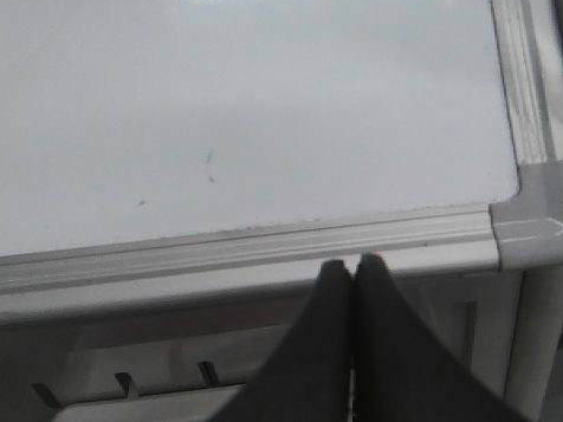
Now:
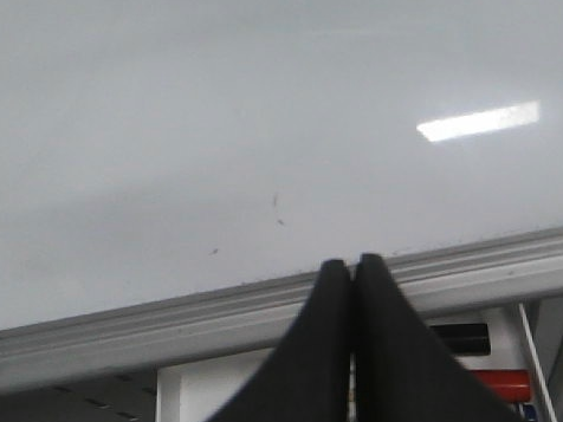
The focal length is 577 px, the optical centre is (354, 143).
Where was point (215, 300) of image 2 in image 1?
[132, 253]
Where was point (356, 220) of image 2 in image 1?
[283, 184]
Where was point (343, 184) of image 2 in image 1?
[274, 151]
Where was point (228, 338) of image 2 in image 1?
[138, 293]
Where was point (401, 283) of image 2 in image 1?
[319, 246]
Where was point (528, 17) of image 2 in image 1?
[449, 21]
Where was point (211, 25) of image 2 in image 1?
[174, 2]
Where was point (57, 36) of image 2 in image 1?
out of view
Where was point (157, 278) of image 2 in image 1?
[78, 227]
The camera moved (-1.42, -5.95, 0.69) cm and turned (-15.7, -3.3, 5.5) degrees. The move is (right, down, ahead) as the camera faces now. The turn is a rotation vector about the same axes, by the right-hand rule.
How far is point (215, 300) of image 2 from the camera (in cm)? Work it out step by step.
In image 1: (132, 253)
Lens distortion: small
With the camera's turn undone = (132, 253) rotated by (15.7, 3.3, -5.5) degrees = (177, 111)
Shift in y = 111 − 300 = -189 px
Pixels from centre = 111 − 143 = -32 px
Depth = (focal length × move down − pixels from centre × move ahead) ÷ shift = (577 × (-5.95) − (-32) × 0.69) ÷ (-189) = (-3433.15 − (-22.08)) ÷ (-189) = -3411.07 ÷ (-189) = 18.0 cm
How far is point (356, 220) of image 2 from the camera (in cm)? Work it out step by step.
In image 1: (283, 184)
Lens distortion: small
With the camera's turn undone = (283, 184) rotated by (15.7, 3.3, -5.5) degrees = (312, 30)
Shift in y = 30 − 220 = -190 px
Pixels from centre = 30 − 143 = -113 px
Depth = (focal length × move down − pixels from centre × move ahead) ÷ shift = (577 × (-5.95) − (-113) × 0.69) ÷ (-190) = (-3433.15 − (-77.97)) ÷ (-190) = -3355.18 ÷ (-190) = 17.7 cm
